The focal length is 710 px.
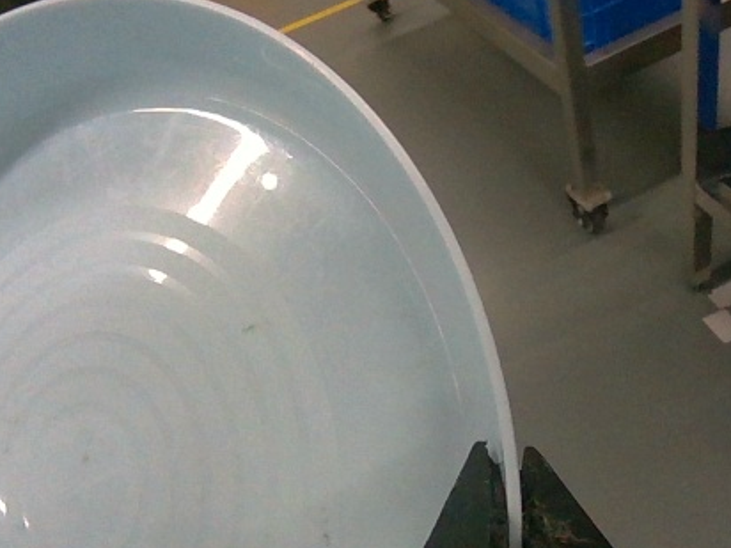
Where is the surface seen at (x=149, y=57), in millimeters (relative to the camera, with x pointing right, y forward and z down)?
(-39, 137, -40)

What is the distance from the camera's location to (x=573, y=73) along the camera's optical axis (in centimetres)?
125.0

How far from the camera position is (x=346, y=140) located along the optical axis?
0.113 m

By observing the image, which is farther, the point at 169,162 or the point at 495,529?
the point at 169,162

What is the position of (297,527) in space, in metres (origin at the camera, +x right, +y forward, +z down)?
(-0.011, 0.117, 0.042)

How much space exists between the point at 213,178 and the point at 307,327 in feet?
0.115

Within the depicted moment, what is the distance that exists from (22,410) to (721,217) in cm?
113.7

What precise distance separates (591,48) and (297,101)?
50.64 inches

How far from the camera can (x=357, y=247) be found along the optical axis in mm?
118

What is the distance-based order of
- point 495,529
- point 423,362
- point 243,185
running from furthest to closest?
point 243,185 → point 423,362 → point 495,529

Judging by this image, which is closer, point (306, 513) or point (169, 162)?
point (306, 513)

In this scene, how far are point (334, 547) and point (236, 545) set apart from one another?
0.062ft

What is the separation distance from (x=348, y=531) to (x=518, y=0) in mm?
1485

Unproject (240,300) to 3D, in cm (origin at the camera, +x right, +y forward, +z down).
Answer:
(-2.2, 13.0, 0.5)

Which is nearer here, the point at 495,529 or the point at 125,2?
the point at 495,529

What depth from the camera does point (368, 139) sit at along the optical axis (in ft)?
0.347

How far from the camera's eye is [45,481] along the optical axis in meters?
0.143

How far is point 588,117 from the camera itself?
1.323 metres

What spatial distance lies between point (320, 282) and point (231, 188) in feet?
0.087

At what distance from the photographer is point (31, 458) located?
0.146 metres

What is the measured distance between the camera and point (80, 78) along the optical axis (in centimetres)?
14.6

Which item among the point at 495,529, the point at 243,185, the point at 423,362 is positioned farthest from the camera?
the point at 243,185

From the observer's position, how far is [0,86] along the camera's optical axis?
14.9 centimetres
